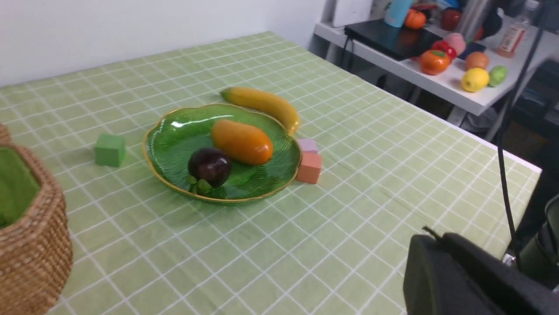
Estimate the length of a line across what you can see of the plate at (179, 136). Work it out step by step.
Actual size ≈ 24.8 cm
Edges: (146, 133), (296, 174)
Size in the image = sqrt((296 - 146)^2 + (174 - 133)^2) = 156 px
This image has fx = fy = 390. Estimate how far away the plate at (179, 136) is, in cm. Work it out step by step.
Distance from the camera = focal length * actual size / size in the image = 390 * 24.8 / 156 = 62.0 cm
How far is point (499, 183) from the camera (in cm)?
79.6
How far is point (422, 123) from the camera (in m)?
0.939
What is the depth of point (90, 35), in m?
0.795
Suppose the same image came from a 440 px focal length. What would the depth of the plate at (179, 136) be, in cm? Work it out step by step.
Distance from the camera = focal length * actual size / size in the image = 440 * 24.8 / 156 = 69.9 cm
